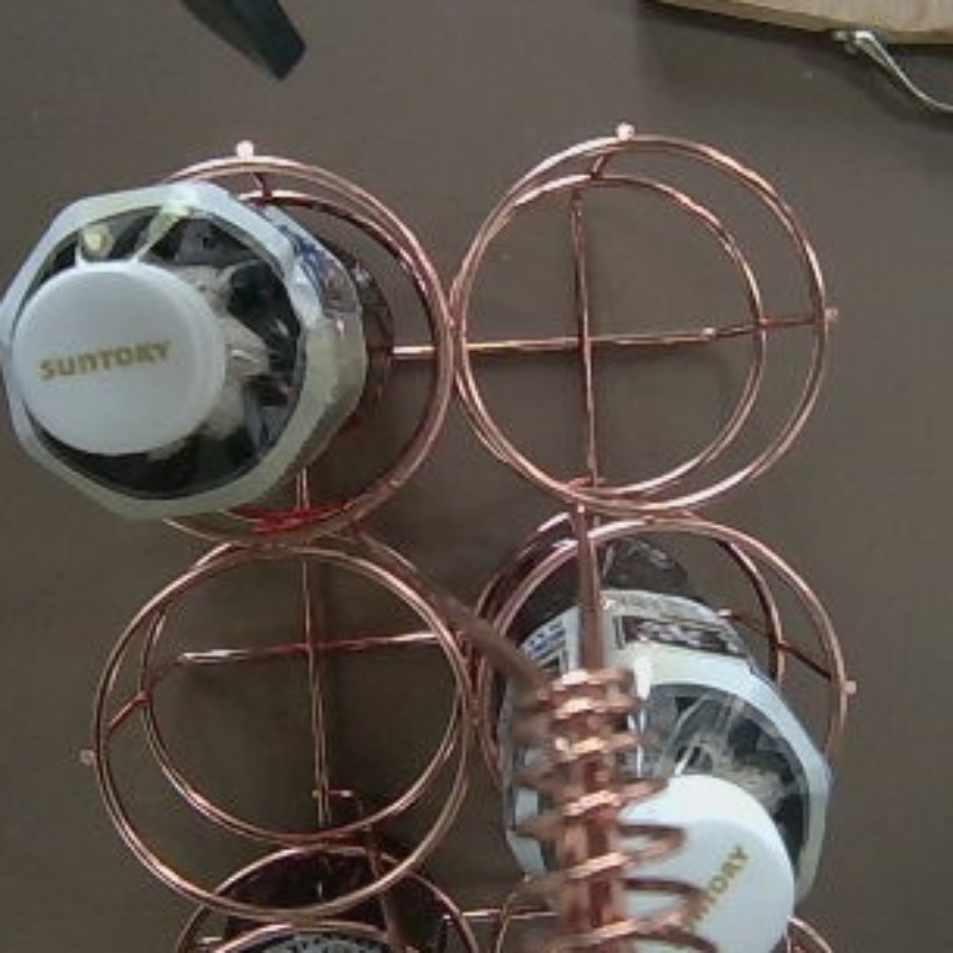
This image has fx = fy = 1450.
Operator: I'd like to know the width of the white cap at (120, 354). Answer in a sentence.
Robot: The white cap at (120, 354) has a width of 0.035 m.
